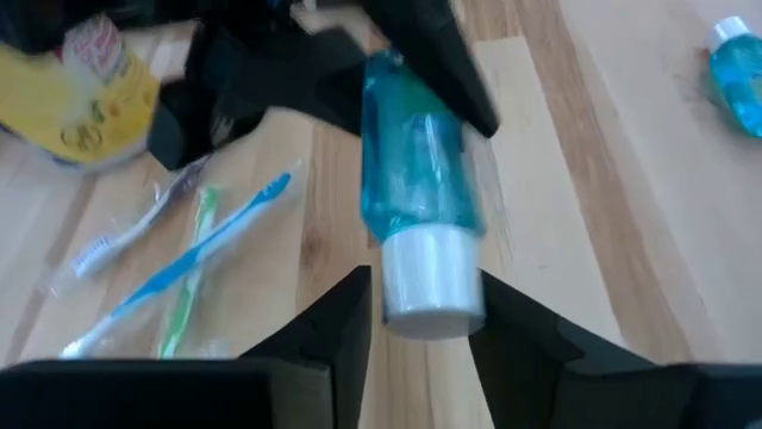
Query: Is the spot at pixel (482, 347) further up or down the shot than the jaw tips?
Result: Down.
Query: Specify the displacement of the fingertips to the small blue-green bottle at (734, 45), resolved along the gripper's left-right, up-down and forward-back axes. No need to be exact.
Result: 22 cm right, 7 cm up, 18 cm forward.
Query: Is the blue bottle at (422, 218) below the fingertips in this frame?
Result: No.
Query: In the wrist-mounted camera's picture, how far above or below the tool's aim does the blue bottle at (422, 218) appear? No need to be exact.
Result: 2 cm up.
